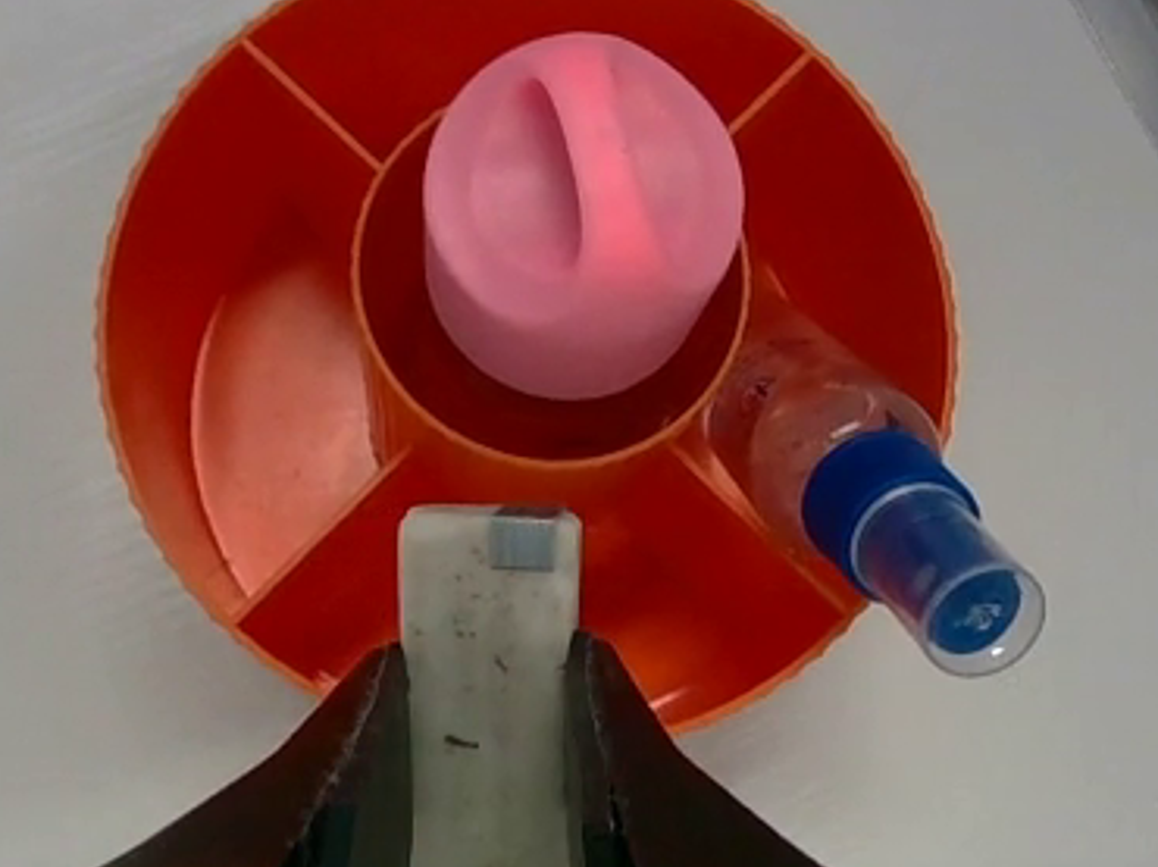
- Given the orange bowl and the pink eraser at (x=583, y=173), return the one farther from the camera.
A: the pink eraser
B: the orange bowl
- B
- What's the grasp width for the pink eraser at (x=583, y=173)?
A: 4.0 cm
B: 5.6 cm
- A
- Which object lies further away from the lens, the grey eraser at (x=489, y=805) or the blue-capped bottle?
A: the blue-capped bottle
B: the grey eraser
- A
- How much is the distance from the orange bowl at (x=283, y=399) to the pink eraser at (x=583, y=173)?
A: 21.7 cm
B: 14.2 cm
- B
